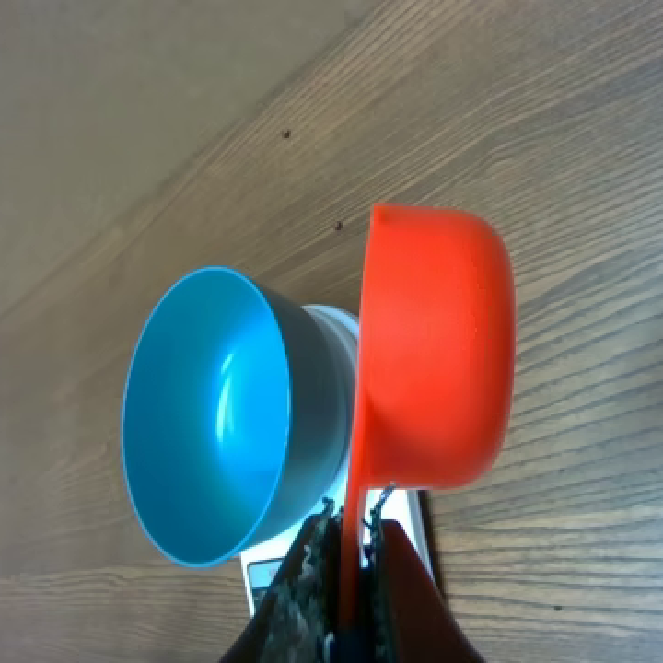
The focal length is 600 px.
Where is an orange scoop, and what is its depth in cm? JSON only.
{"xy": [437, 321], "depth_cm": 8.9}
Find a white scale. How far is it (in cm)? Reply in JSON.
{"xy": [343, 348], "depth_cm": 35.3}
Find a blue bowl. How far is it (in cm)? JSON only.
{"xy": [236, 411], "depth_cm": 41.4}
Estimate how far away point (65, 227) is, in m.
0.69
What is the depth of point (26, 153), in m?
0.56
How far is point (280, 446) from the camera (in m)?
0.39
